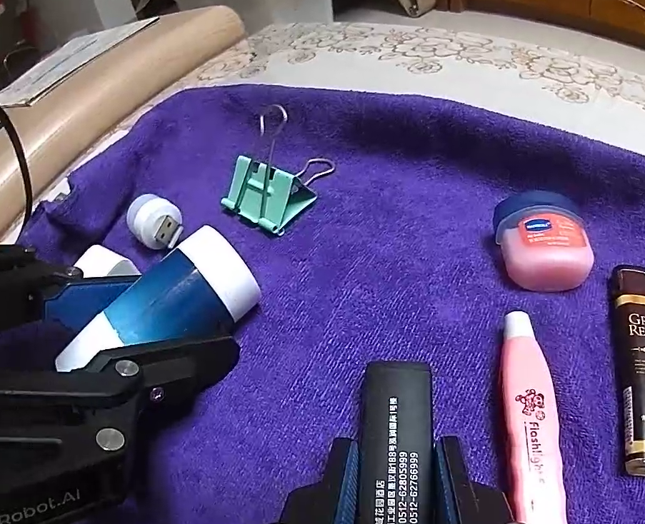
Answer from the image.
sensor-to-point at 115,462 distance: 8 cm
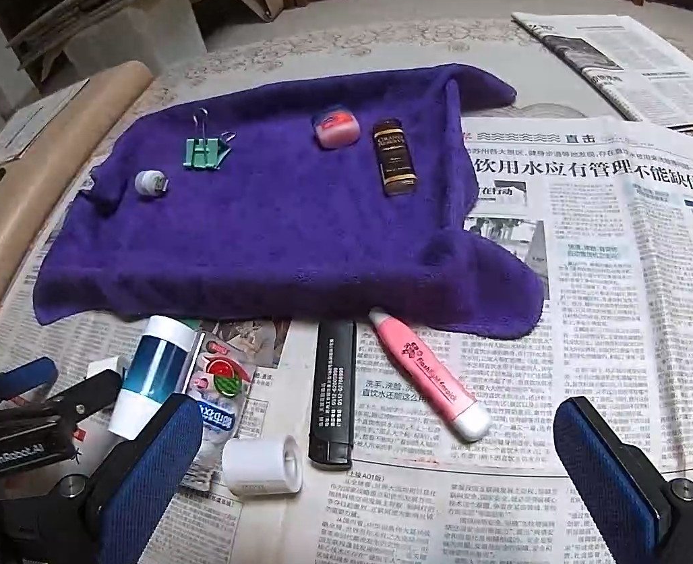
sensor-to-point at 316,29 distance: 158 cm
